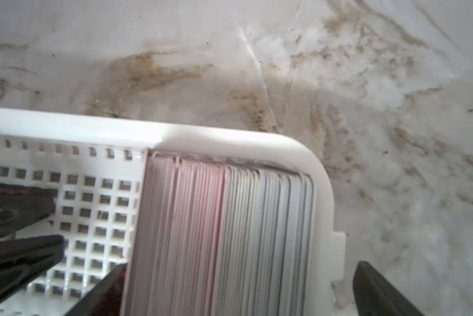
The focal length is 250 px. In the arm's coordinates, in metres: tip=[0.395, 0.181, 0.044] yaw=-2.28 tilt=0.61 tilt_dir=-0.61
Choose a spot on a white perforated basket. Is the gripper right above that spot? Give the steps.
White perforated basket: at (78, 155)
Spot straight below the gripper: (245, 277)
Gap right in the picture ≈ -0.087 m
Gap up in the picture ≈ 0.044 m
Picture right, in the arm's axes = (cos(yaw), sin(yaw)) = (cos(-2.28), sin(-2.28)) = (-0.651, -0.759)
Picture up, in the arm's axes = (-sin(yaw), cos(yaw)) = (0.759, -0.651)
Move = gap right × picture right + gap up × picture up = -0.087 × (-0.651, -0.759) + 0.044 × (0.759, -0.651) = (0.090, 0.037) m
Target = tip + move = (0.395, 0.181) + (0.090, 0.037) = (0.485, 0.218) m
Length of the move = √(0.090² + 0.037²) = 0.097 m
Lined up (within 0.02 m)? 0.097 ≥ 0.02, so no
